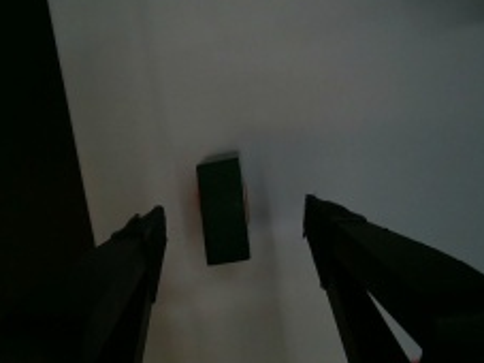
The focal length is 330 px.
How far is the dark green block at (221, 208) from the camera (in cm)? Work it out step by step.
Real size ~ 2.2 cm
Opposite edges: (202, 211), (246, 205)
Size in pixels = sqrt((246 - 202)**2 + (211 - 205)**2) = 44 px
Depth = focal length * real size / size in pixels = 330 * 2.2 / 44 = 16.5 cm
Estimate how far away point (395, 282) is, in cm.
8.2
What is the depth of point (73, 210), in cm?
19.3
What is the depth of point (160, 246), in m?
0.14
